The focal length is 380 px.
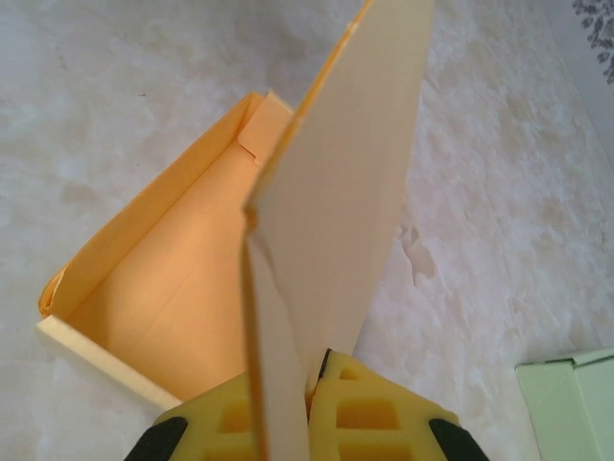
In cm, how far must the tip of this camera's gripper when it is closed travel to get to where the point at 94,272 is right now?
10.3

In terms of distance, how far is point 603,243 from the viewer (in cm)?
43.1

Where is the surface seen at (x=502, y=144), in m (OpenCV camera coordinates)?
(0.203, -0.093, 0.389)

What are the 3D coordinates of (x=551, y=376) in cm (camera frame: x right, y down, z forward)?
(17.5, 10.1, 26.8)

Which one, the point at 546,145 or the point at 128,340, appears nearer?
the point at 128,340

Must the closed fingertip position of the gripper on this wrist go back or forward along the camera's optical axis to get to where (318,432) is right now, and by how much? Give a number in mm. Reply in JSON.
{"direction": "back", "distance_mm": 34}

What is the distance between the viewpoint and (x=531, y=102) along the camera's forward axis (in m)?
0.461

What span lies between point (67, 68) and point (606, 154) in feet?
2.093

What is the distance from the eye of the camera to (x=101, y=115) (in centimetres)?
19.3

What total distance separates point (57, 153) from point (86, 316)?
0.080m

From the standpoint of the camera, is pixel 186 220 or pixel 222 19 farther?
pixel 222 19

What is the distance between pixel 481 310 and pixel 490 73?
292mm

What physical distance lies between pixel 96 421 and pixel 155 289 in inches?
2.24

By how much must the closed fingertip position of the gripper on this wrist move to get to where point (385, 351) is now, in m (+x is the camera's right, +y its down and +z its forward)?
(0.048, 0.037, 0.140)

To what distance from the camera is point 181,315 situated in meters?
0.174

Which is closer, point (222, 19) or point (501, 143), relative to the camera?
point (222, 19)

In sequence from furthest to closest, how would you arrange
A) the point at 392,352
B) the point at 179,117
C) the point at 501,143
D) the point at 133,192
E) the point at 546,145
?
1. the point at 546,145
2. the point at 501,143
3. the point at 392,352
4. the point at 179,117
5. the point at 133,192

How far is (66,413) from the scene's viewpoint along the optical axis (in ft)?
0.484

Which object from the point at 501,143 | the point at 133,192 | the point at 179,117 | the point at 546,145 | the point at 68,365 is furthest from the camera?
the point at 546,145

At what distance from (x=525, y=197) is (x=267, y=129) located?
0.296 m

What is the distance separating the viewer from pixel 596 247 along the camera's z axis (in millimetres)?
419

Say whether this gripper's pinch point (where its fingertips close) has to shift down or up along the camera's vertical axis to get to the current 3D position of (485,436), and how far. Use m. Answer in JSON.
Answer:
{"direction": "down", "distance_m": 0.101}

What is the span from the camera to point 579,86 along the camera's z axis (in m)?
0.548

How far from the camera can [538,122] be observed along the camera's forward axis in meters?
0.452

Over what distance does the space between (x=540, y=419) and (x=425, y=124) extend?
9.79 inches

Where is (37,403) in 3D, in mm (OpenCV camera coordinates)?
(-104, 65, 144)

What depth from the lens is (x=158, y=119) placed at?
0.209m
